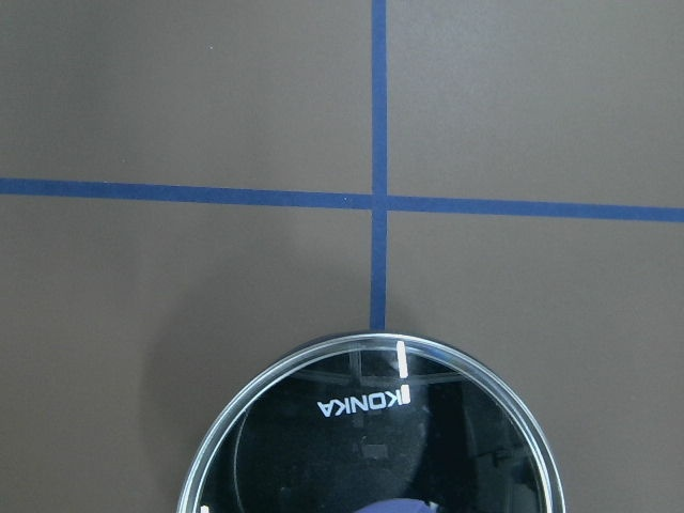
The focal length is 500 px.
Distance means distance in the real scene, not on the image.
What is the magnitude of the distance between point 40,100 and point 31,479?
0.754 ft

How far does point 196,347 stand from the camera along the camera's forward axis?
0.307 m

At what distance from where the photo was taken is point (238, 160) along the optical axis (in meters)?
0.317

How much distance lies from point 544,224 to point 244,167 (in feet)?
0.666

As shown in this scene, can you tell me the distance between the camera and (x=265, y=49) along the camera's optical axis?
1.063ft

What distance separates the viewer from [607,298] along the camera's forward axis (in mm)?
335

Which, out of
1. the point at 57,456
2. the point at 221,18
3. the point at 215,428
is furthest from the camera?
the point at 221,18

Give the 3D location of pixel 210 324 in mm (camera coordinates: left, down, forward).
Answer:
(82, 41, 309)

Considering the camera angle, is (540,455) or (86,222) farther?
(86,222)

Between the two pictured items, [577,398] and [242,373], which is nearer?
[242,373]

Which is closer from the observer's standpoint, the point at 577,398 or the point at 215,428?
the point at 215,428

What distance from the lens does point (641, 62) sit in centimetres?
35.0

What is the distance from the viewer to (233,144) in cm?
31.8

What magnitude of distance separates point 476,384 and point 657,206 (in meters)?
0.220

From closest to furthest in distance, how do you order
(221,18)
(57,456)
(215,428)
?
1. (215,428)
2. (57,456)
3. (221,18)

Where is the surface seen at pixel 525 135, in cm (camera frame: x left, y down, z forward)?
(-12.5, -8.4, 33.7)

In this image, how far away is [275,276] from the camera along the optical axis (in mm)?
315

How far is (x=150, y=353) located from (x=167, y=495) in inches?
3.38

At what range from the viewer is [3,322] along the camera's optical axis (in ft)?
0.974

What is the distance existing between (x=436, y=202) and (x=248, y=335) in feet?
0.489

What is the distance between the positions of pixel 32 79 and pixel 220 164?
0.417 feet

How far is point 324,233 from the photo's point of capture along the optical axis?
12.58 inches

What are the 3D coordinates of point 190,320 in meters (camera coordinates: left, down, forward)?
(0.094, 0.038, 0.308)
